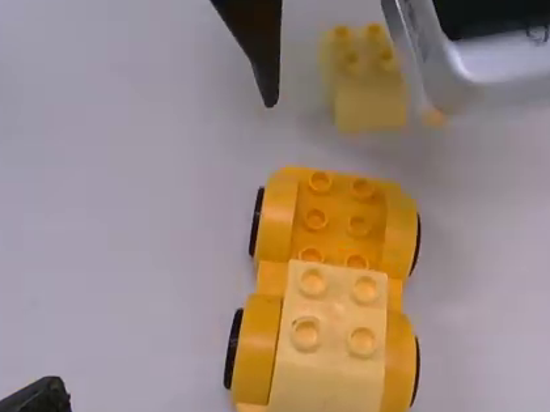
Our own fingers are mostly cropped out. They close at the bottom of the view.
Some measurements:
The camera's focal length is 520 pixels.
Work out how the tool tip must move in its own frame to touch the small yellow block seen at (367, 98). right: 0.020 m; up: 0.020 m; forward: 0.158 m
how much to nudge the hand left or right for the pale yellow block seen at (334, 347) right: 0.004 m
